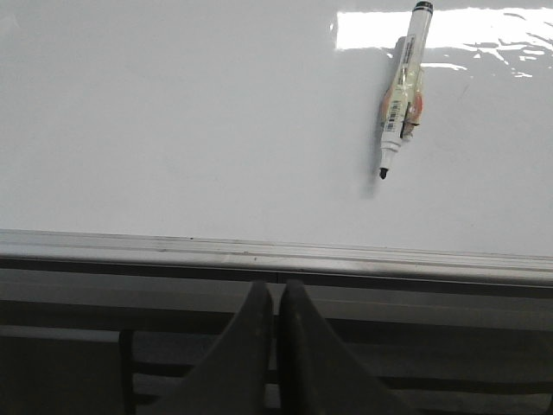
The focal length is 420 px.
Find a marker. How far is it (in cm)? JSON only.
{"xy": [402, 103], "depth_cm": 30.8}
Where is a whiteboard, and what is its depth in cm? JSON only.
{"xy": [206, 118], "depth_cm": 32.9}
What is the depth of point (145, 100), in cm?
33.2
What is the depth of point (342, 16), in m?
0.346
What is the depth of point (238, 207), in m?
0.316
